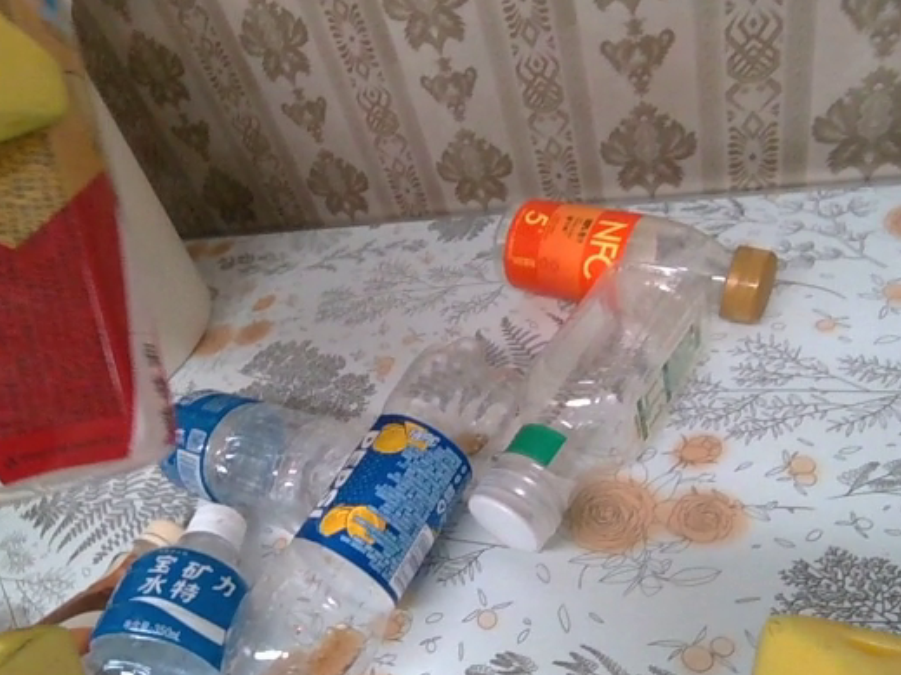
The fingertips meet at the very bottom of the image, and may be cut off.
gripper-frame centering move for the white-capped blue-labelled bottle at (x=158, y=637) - left 10.9 cm; down 14.7 cm
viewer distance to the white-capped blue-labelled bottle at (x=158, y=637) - 29.2 cm
